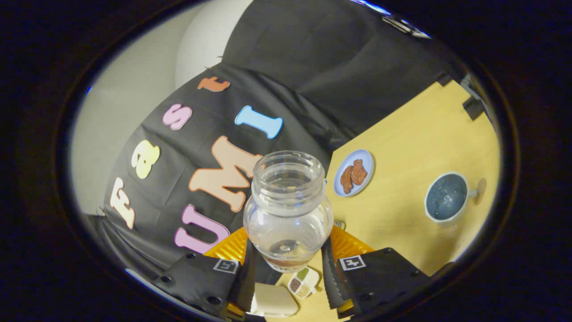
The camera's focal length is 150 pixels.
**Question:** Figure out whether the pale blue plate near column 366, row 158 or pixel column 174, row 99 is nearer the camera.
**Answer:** Should be the pale blue plate near column 366, row 158.

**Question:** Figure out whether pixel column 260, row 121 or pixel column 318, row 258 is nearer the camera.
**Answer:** Should be pixel column 318, row 258.

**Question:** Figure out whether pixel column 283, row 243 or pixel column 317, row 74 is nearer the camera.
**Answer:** Should be pixel column 283, row 243.

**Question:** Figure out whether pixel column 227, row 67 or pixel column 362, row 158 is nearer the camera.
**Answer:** Should be pixel column 362, row 158.

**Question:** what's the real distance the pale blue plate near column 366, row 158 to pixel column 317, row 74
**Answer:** About 74.2 centimetres, straight-line.

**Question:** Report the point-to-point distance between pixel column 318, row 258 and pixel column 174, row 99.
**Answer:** It's about 139.7 centimetres.

